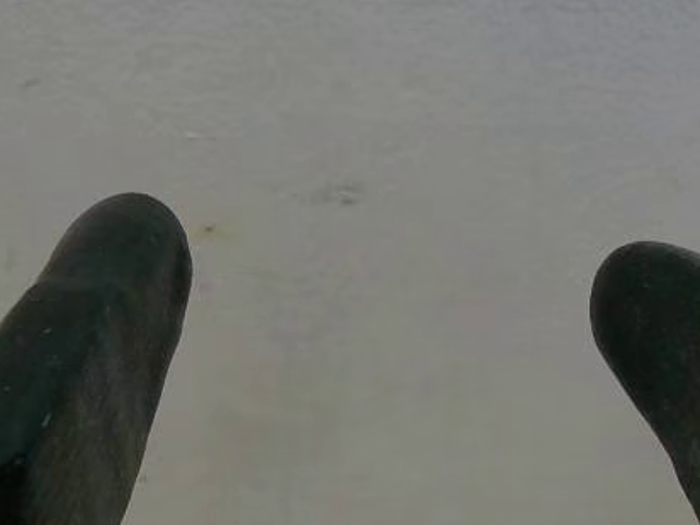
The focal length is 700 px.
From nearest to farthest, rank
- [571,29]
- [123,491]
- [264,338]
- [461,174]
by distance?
[123,491] < [571,29] < [461,174] < [264,338]

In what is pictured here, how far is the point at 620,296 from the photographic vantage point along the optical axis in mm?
97

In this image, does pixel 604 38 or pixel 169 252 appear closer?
pixel 169 252

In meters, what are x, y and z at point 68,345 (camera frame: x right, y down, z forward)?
(-0.027, 0.008, 0.067)

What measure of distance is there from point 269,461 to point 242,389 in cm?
8.0

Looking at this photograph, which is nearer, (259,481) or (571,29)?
(571,29)

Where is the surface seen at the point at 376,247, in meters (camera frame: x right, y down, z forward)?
(0.014, -0.009, 0.381)

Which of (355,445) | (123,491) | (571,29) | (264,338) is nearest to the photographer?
(123,491)

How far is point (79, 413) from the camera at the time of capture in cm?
6.6

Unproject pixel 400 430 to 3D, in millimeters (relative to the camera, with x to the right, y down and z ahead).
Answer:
(34, 116, 488)

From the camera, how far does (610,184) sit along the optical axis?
36.1 centimetres

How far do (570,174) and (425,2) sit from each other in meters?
0.123

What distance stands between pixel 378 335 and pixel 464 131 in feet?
0.483

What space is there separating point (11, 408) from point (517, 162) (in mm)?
316

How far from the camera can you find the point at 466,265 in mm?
393

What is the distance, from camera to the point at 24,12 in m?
0.283

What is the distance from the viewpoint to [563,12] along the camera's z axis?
29.6 centimetres

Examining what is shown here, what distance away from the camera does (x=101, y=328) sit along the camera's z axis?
0.232ft

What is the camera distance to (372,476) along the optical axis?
52.2cm

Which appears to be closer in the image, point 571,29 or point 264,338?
point 571,29

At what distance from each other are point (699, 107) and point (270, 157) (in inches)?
8.38

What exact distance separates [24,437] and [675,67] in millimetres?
333

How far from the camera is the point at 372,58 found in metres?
0.306
